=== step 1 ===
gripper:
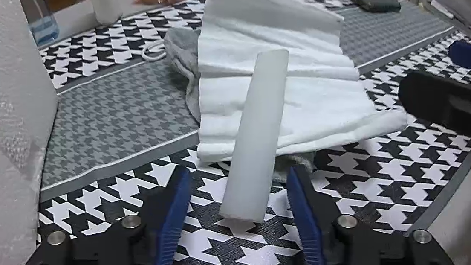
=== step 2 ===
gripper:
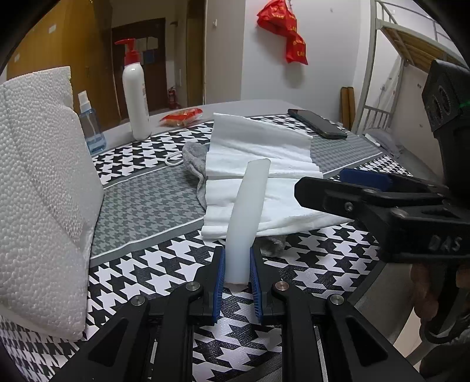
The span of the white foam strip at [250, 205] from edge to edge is 21 millimetres.
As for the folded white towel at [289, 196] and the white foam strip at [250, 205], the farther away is the folded white towel.
